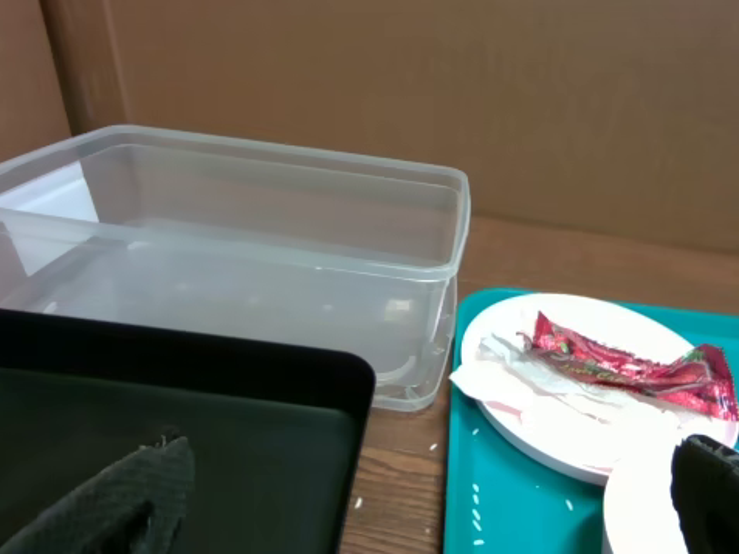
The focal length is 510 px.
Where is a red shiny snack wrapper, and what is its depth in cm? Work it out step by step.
Pixel: (690, 383)
Opposite edges: (534, 334), (733, 386)
Span in pixels = √((733 − 534)² + (386 − 334)²) = 206 px
Physical span ≈ 13.0 cm
Depth = focal length × physical span ÷ span in pixels = 510 × 13.0 ÷ 206 = 32.2 cm
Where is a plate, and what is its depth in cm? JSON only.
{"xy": [608, 322], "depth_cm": 41.3}
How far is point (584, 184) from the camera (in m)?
0.592
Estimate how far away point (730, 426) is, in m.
0.299
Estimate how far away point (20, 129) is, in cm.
59.2
